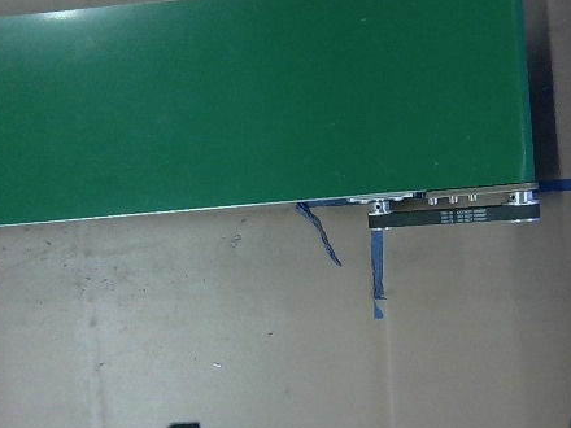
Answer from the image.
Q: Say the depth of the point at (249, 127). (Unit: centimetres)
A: 43 centimetres
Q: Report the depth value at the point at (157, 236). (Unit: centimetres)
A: 52 centimetres
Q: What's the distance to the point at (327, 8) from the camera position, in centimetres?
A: 42 centimetres
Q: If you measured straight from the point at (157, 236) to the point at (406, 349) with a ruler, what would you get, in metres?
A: 0.23 metres
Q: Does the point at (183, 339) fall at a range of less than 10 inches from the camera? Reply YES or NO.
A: NO
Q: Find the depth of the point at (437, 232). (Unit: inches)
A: 19 inches
